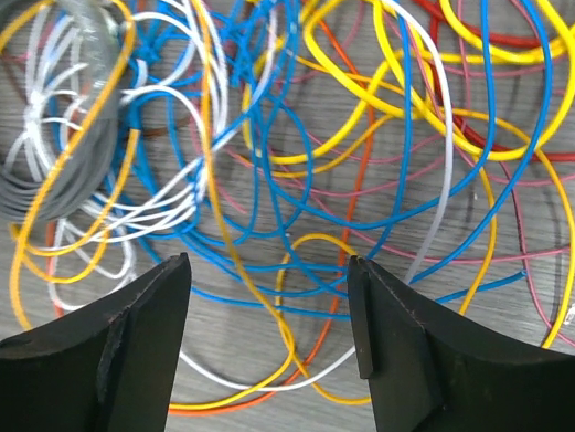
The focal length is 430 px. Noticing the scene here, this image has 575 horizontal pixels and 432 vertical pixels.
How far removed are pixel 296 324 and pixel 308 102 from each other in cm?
9.3

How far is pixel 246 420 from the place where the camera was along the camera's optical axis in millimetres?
195

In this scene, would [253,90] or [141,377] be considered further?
[253,90]

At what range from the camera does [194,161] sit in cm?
17.4

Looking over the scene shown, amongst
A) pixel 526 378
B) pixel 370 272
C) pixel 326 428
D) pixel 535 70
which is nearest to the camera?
pixel 526 378

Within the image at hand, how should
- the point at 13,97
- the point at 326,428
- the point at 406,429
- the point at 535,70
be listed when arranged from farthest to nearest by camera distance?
the point at 13,97
the point at 326,428
the point at 535,70
the point at 406,429

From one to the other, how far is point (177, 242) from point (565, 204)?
0.156 m

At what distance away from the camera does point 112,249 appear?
8.12 inches

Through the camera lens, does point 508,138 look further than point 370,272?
Yes

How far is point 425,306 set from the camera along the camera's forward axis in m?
0.101

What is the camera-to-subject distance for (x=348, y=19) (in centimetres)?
17.2

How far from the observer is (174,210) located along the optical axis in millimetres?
181

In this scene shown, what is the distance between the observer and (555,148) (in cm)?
15.5

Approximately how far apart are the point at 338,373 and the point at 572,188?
0.114 meters

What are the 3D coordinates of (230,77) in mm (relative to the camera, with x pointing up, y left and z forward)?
(58, 24, 182)

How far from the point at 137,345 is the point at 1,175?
0.167m

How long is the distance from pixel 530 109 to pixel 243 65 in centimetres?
10.9

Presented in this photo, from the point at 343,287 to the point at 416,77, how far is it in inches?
3.40

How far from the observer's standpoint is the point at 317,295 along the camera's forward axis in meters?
0.182

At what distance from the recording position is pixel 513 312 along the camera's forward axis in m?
0.162

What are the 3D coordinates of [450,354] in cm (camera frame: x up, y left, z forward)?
(-2.3, -2.7, 7.1)

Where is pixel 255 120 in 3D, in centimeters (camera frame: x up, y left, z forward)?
(3.7, 1.3, 17.0)
